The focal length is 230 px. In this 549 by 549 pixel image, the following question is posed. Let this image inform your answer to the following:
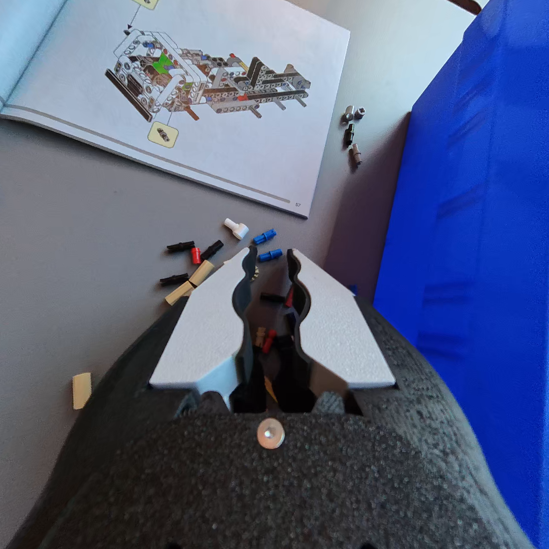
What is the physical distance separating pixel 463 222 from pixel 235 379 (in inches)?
4.67

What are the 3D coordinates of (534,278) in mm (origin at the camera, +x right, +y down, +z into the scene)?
(79, 1, 70)

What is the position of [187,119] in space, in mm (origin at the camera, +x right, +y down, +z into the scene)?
(-59, -105, 157)

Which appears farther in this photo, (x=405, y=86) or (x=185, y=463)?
(x=405, y=86)

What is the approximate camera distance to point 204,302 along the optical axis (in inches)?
3.59

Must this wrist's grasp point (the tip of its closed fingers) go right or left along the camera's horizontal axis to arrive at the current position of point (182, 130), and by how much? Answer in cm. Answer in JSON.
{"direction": "left", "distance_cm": 6.1}

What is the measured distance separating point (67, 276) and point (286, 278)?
0.421 feet

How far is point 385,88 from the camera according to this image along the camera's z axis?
7.92 inches

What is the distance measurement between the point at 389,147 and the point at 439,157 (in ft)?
0.209

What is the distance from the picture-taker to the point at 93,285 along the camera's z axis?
5.22 inches

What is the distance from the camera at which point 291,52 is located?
7.22 inches

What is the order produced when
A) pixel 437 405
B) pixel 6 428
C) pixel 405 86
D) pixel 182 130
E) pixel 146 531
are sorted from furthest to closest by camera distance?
1. pixel 405 86
2. pixel 182 130
3. pixel 6 428
4. pixel 437 405
5. pixel 146 531

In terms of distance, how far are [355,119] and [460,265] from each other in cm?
15.4

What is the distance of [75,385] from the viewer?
0.118 m

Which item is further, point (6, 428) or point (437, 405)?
point (6, 428)

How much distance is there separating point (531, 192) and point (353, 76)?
0.601ft

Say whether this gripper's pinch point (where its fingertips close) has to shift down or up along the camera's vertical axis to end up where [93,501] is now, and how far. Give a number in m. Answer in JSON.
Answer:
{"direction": "down", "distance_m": 0.055}

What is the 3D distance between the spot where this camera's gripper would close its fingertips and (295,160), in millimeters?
73

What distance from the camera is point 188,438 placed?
0.049 m

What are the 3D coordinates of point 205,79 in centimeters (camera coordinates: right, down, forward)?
(-4.9, -13.9, 16.4)

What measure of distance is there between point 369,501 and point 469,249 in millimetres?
100

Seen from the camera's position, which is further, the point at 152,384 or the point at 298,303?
the point at 298,303

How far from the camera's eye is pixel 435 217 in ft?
0.414

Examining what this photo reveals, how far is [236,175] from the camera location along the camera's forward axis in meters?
0.158

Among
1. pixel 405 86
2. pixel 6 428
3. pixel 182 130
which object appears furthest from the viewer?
pixel 405 86

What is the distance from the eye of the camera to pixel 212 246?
0.476 feet

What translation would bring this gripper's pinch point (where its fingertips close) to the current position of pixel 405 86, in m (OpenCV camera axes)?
(0.119, -0.154, 0.054)
